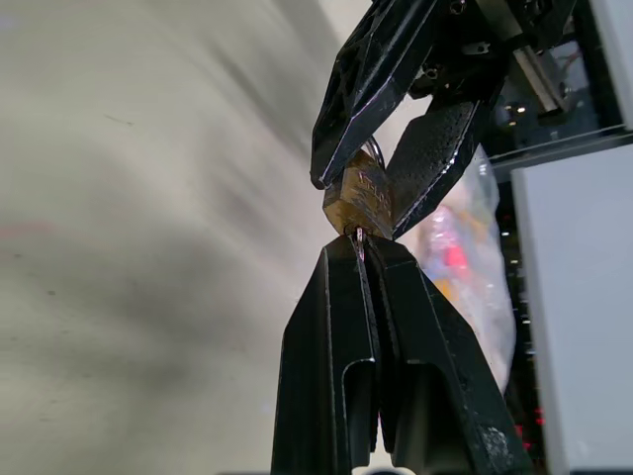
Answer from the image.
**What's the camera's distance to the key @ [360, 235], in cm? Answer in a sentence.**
The distance from the camera to the key @ [360, 235] is 9.7 cm.

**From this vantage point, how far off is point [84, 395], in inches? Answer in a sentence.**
From where the picture was taken, point [84, 395] is about 5.1 in away.

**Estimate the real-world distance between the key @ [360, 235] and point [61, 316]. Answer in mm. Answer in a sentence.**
Point [61, 316] lies at a distance from the key @ [360, 235] of about 106 mm.

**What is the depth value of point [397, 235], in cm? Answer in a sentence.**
In camera coordinates, point [397, 235] has a depth of 11.7 cm.

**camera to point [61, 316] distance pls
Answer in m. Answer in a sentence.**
From the lens, point [61, 316] is about 0.130 m away.

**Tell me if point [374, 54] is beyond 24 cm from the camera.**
no

